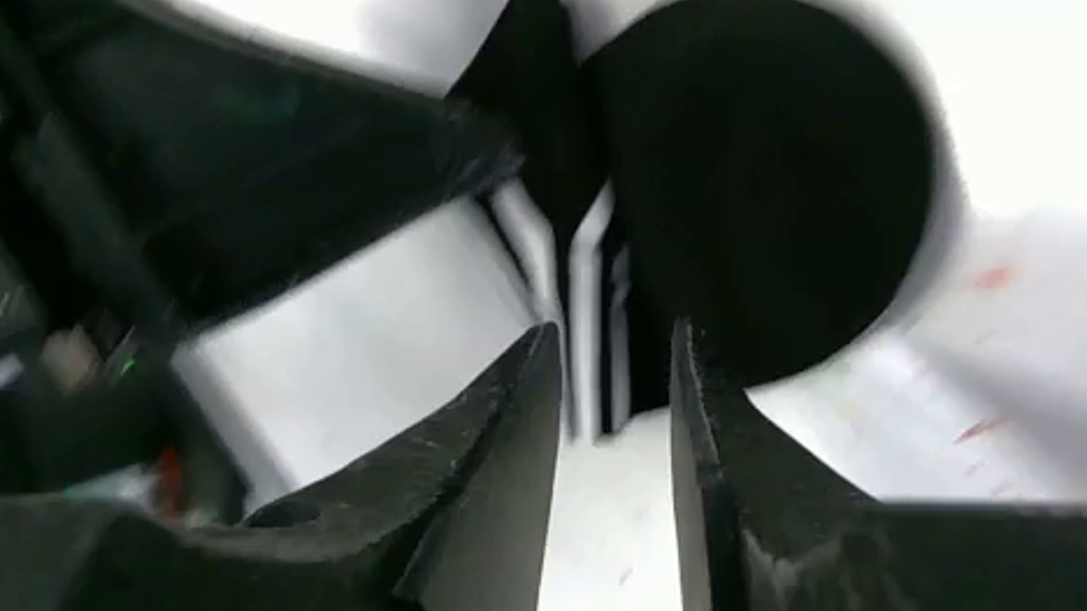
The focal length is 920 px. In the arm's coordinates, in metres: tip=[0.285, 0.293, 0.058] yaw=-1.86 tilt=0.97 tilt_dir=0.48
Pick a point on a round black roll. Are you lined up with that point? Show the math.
Round black roll: at (765, 182)
Where the gripper would land if lowered straight down: (772, 295)
Gap right in the picture ≈ -0.002 m
Gap up in the picture ≈ 0.022 m
Picture right, in the arm's axes = (cos(yaw), sin(yaw)) = (cos(-1.86), sin(-1.86)) = (-0.285, -0.958)
Picture up, in the arm's axes = (-sin(yaw), cos(yaw)) = (0.958, -0.285)
Move = gap right · picture right + gap up · picture up = -0.002 · (-0.285, -0.958) + 0.022 · (0.958, -0.285) = (0.022, -0.004) m
Target = tip + move = (0.285, 0.293) + (0.022, -0.004) = (0.307, 0.289) m
Distance to move = √(0.022² + (-0.004)²) = 0.022 m
Lined up (within 0.02 m)? 0.022 ≥ 0.02, so no
